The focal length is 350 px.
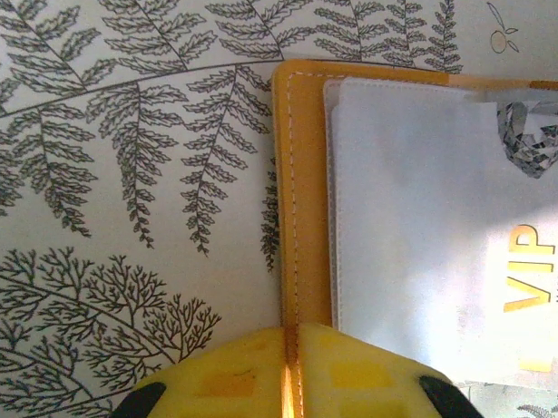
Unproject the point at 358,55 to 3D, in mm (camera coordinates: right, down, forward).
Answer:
(23, -43, 99)

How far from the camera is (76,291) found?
7.4 cm

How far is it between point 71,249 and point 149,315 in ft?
0.072

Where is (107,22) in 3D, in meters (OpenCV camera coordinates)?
(-0.036, -0.039, 0.074)

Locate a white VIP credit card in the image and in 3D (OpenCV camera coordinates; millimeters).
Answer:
[418,220], at (39, 3, 98)

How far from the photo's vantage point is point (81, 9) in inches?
2.82

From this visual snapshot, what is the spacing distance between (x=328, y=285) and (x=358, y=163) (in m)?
0.033

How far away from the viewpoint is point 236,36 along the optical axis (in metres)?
0.085

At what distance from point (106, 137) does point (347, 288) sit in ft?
0.222

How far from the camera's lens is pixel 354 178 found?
0.295 feet

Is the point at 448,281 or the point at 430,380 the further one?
the point at 448,281

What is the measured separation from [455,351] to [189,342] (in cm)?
8.2

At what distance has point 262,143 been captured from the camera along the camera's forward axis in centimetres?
8.9

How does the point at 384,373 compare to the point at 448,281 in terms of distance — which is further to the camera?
the point at 448,281

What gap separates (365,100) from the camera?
0.295 feet

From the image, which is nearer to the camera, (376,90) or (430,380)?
(430,380)

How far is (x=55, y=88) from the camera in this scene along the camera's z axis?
0.070 metres

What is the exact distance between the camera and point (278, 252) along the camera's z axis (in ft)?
0.303
